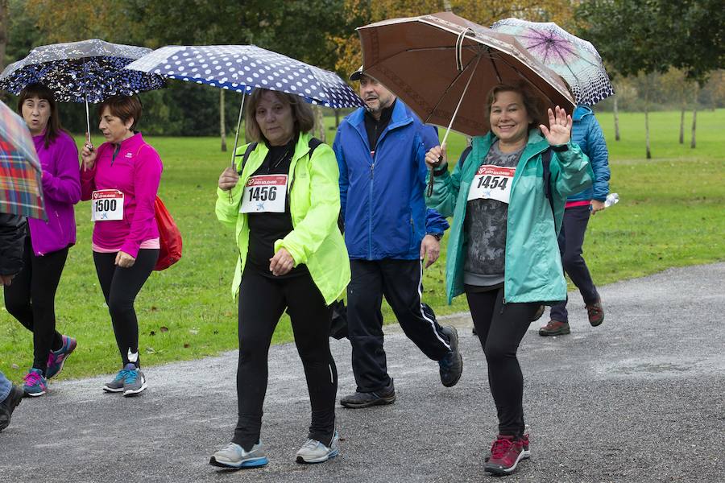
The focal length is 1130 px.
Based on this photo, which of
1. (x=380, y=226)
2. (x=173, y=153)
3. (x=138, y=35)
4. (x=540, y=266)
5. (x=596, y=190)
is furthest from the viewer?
(x=173, y=153)

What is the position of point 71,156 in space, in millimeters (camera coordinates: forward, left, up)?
(7168, 1854, 541)

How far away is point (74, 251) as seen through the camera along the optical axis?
16859 mm

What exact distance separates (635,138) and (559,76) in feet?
221

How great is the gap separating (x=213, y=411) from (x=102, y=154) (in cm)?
185

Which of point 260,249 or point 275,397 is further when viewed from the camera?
point 275,397

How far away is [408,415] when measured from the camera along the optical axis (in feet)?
21.3

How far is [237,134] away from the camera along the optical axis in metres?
5.39

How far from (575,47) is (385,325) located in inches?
123

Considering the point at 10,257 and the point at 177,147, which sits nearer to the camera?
the point at 10,257

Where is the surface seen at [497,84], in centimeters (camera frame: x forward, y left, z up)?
(573, -69, 80)

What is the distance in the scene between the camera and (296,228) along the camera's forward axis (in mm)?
5320

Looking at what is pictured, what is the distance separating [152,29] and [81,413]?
28.0 meters

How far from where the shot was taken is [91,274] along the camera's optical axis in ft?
47.2

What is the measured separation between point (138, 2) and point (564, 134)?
97.5 ft

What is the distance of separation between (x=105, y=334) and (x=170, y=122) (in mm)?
67695

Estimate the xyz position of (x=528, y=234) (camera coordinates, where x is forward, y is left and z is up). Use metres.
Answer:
(5.36, -0.79, 0.03)

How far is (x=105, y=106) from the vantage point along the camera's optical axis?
7.17 m

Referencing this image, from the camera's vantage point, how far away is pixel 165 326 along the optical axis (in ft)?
33.5

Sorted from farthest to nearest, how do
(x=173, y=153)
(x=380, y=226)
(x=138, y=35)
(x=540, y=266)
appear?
(x=173, y=153), (x=138, y=35), (x=380, y=226), (x=540, y=266)

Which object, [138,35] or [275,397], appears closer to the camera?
[275,397]

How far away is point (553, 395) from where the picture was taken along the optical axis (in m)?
6.89

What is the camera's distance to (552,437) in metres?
5.92
